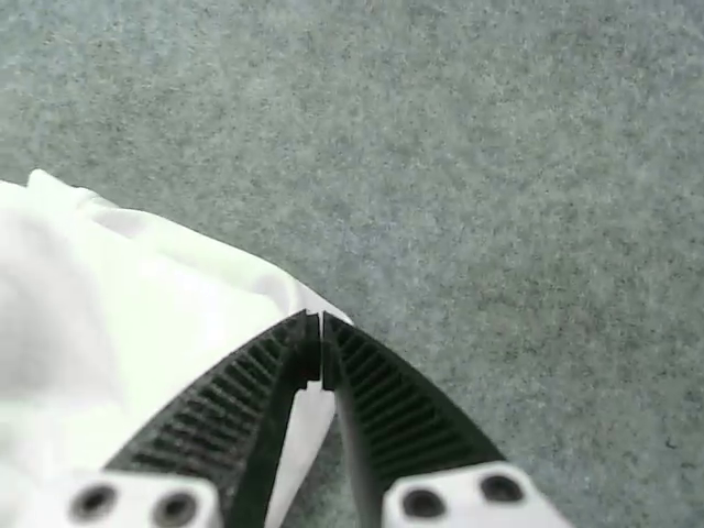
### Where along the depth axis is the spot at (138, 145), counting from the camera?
0.206 meters

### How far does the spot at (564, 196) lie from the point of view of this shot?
0.192 meters

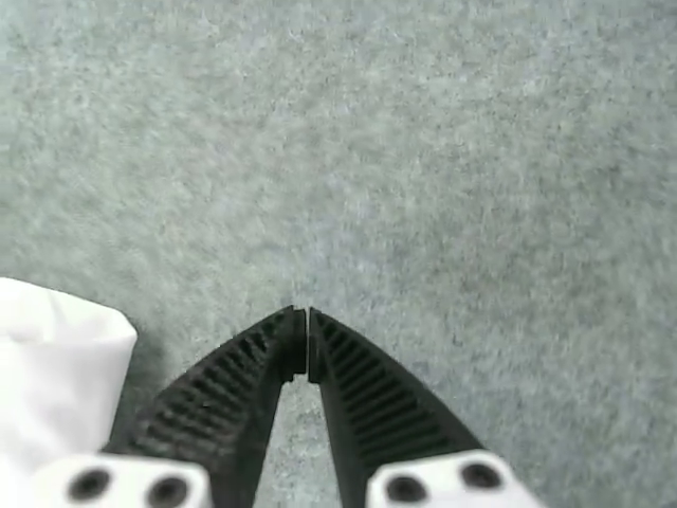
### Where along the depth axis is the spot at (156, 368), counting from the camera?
0.178 meters

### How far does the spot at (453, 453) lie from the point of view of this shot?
0.081 meters

